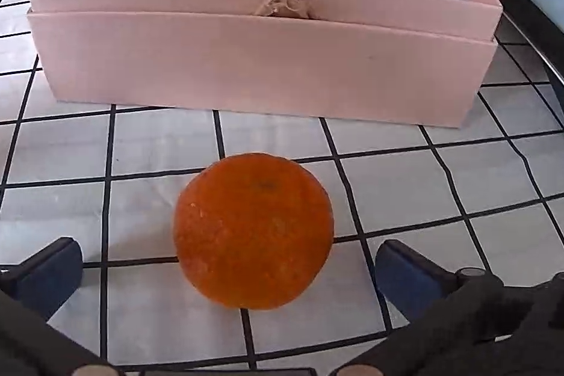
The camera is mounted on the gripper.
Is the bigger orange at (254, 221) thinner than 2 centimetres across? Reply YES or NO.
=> NO
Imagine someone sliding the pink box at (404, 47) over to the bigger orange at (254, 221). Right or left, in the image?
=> left
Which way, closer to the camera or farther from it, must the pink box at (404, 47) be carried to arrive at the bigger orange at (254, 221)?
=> closer
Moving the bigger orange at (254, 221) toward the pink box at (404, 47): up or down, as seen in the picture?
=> up
